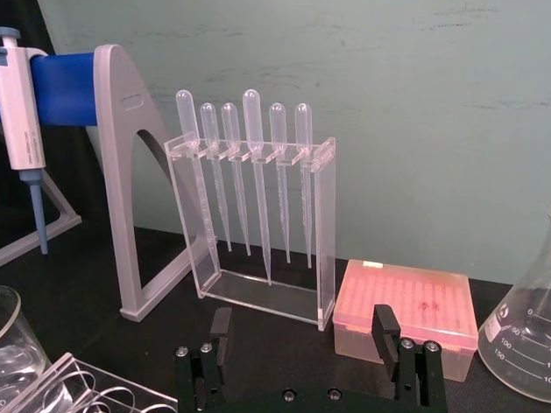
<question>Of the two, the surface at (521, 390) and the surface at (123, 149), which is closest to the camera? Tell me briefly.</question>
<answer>The surface at (521, 390).</answer>
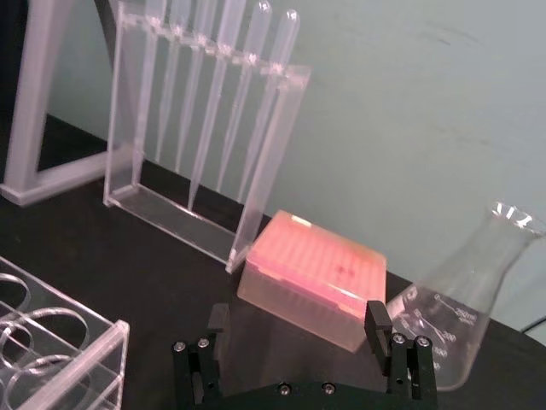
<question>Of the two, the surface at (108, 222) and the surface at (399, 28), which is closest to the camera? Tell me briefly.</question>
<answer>The surface at (108, 222).</answer>
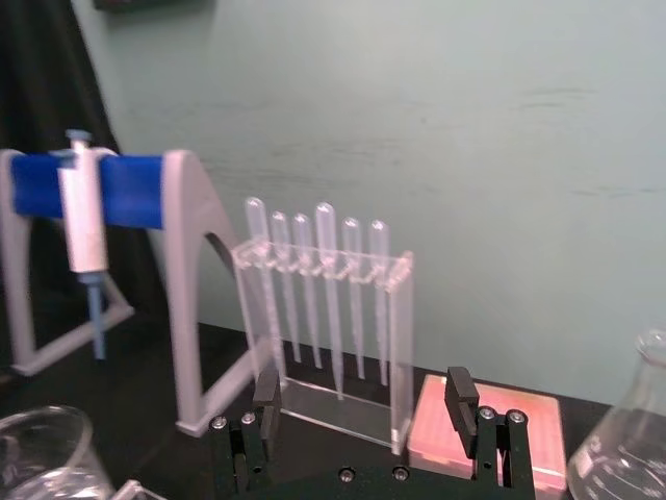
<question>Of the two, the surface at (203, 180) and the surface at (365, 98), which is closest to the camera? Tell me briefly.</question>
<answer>The surface at (203, 180).</answer>
